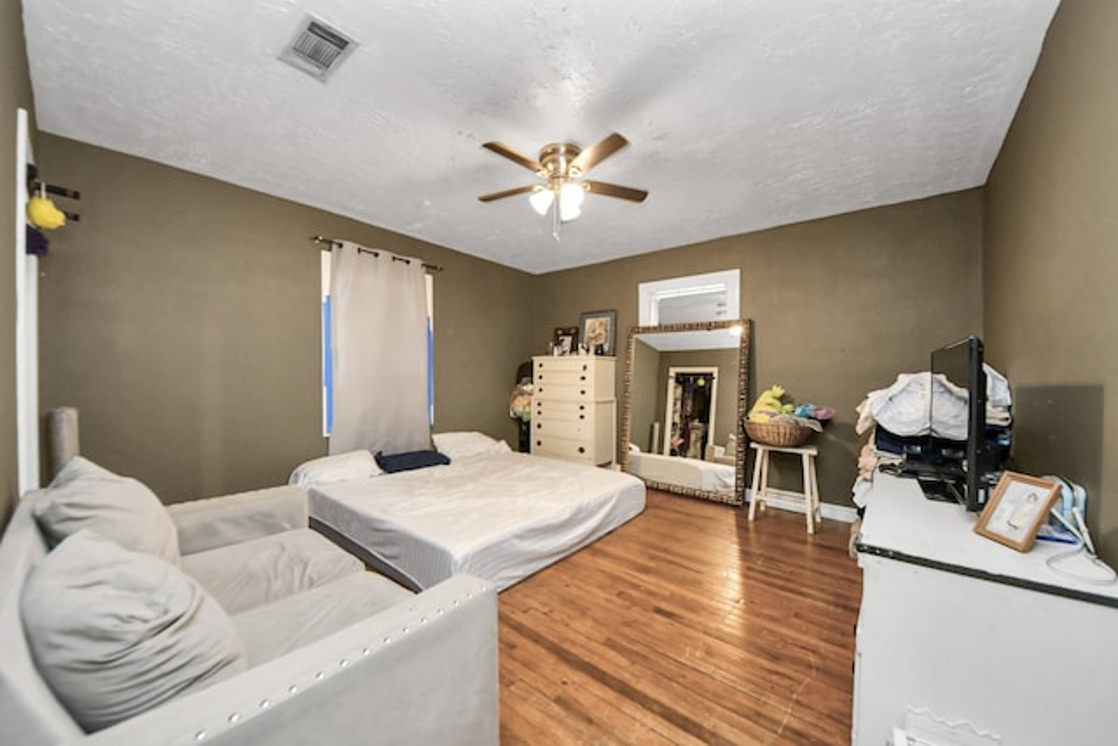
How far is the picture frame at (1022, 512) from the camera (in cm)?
112.5
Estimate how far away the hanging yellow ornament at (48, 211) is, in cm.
160.6
